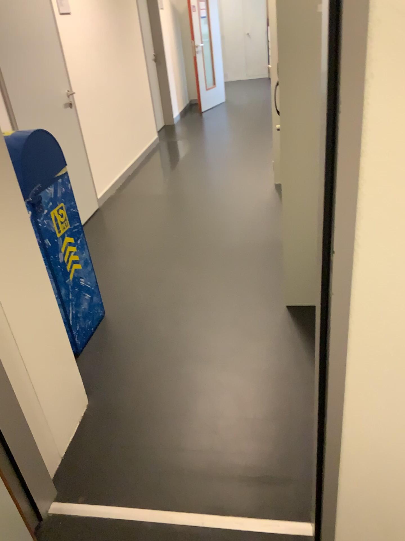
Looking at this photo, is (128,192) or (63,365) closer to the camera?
(63,365)

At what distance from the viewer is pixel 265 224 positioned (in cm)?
346

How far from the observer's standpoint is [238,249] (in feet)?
10.3

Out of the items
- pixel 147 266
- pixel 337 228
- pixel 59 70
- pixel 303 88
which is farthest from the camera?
pixel 59 70

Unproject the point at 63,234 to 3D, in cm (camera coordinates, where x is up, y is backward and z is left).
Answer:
(15, -218, 67)

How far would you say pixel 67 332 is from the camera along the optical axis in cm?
222

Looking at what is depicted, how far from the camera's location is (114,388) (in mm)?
2043

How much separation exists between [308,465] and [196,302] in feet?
3.94

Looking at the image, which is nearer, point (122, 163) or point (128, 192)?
point (128, 192)

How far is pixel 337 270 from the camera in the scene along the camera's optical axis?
0.83 metres

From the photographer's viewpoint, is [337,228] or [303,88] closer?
[337,228]

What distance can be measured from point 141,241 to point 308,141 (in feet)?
5.61

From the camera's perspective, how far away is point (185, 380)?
6.72 ft

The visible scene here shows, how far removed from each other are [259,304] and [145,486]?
4.01 feet

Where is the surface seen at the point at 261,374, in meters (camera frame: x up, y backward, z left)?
(-0.49, -2.03, -0.27)

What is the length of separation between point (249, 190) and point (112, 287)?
5.99ft

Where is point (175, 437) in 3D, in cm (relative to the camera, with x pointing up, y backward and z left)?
(-68, -176, 10)

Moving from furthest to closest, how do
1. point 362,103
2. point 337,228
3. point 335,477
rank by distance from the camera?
point 335,477, point 337,228, point 362,103

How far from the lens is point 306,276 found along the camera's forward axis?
241 centimetres

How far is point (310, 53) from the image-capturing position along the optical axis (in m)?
1.85

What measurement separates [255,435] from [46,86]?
286 cm

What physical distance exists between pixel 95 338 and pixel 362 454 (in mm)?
1637

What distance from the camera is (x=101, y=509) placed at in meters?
1.53
